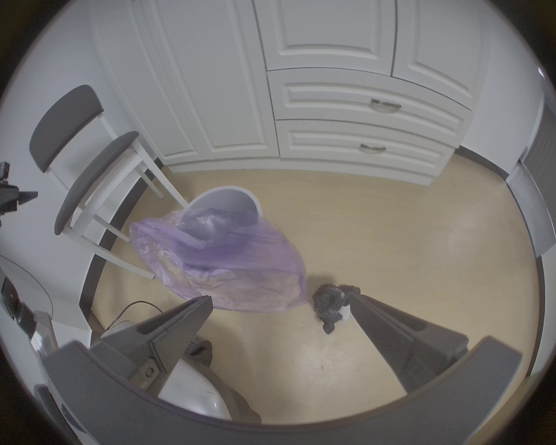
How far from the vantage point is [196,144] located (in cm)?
66.3

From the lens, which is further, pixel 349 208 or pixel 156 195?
pixel 156 195

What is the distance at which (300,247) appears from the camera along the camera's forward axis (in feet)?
1.692

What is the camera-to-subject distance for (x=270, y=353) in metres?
0.350

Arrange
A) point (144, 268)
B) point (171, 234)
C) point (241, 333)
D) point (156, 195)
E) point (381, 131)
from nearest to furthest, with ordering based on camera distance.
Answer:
point (171, 234), point (241, 333), point (381, 131), point (144, 268), point (156, 195)

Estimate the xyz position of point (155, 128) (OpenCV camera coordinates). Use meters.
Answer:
(-0.657, -0.505, 0.581)

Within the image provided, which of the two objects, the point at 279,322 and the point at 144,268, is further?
the point at 144,268

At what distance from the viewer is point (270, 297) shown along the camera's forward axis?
0.779 ft

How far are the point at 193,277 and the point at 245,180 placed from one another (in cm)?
59.2

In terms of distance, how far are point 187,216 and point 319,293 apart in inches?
14.57

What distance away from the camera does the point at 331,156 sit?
1.986ft

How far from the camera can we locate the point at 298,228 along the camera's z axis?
55.7 centimetres

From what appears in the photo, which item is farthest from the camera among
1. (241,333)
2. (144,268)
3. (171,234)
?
(144,268)

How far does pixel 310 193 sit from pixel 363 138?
31.8cm

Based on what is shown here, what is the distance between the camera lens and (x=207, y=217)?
1.207 feet

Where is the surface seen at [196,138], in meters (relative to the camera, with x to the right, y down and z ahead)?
(-0.405, -0.422, 0.630)

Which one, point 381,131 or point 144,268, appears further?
point 144,268

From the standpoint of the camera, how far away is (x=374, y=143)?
495mm

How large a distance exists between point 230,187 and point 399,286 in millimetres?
604

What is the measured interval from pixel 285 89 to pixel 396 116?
40.1 cm

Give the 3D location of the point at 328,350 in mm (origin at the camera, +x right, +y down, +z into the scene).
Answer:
(143, 362, 334)

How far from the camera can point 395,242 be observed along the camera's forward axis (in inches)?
18.49

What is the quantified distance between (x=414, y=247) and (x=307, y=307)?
460 millimetres
